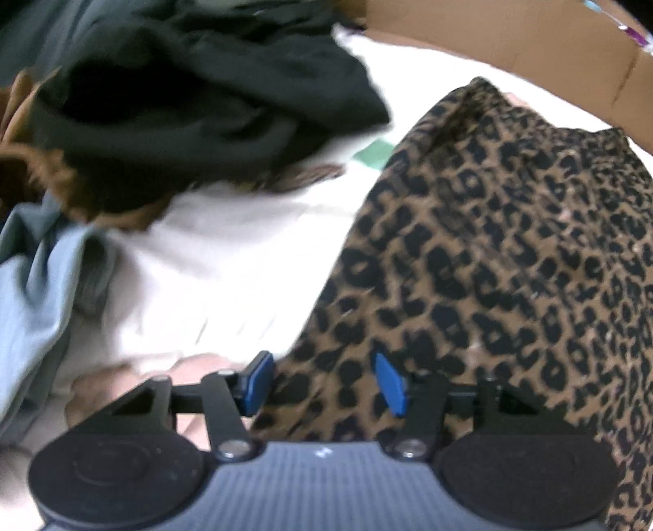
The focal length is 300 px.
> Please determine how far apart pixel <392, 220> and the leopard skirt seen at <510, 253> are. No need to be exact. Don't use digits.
Nine centimetres.
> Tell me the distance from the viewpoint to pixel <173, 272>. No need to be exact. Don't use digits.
Seventeen centimetres.
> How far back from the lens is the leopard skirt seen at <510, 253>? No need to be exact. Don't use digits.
Eighteen centimetres.
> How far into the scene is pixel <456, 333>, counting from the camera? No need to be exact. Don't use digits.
Sixteen centimetres.
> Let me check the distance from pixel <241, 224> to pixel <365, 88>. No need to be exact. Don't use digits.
Sixteen centimetres.
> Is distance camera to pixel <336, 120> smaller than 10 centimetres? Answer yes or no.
No.
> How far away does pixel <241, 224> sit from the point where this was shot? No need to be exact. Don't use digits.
Nineteen centimetres.
